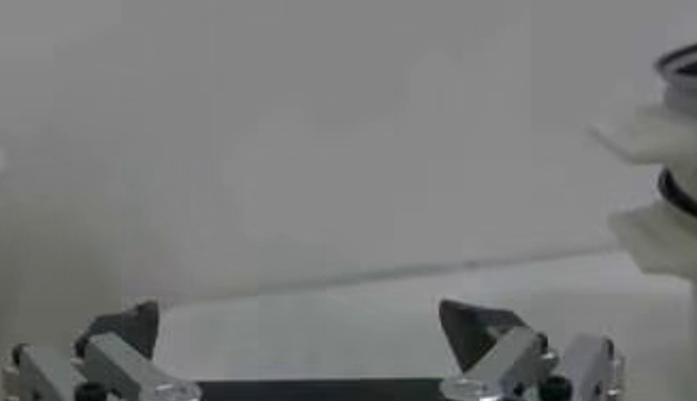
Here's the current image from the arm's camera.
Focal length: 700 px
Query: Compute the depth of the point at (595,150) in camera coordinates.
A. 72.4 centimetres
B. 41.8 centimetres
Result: A. 72.4 centimetres
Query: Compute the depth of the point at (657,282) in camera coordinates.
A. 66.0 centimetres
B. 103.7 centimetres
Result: A. 66.0 centimetres
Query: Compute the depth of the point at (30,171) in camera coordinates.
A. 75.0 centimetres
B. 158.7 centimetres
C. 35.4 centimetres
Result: A. 75.0 centimetres
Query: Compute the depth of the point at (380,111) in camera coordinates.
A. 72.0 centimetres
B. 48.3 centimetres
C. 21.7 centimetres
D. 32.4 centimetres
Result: A. 72.0 centimetres
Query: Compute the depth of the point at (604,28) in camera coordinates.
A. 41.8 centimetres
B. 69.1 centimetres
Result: B. 69.1 centimetres
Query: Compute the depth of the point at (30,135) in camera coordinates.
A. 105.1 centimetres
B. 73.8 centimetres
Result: B. 73.8 centimetres
